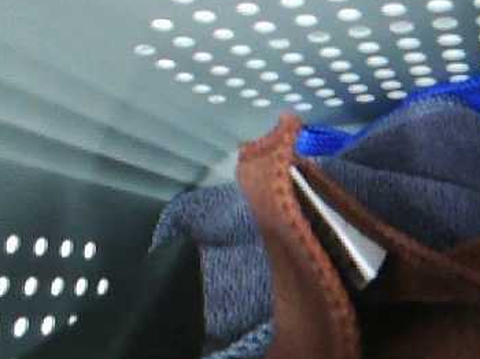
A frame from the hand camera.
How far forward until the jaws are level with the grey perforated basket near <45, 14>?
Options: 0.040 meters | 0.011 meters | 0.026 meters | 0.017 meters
0.040 meters
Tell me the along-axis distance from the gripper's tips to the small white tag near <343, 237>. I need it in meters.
0.013 meters
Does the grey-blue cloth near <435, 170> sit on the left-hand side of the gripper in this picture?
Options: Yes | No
No
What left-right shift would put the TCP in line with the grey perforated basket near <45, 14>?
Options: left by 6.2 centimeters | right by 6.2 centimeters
left by 6.2 centimeters
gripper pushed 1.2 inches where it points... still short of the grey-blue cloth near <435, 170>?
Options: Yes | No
Yes
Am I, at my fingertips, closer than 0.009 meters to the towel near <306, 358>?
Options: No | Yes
No
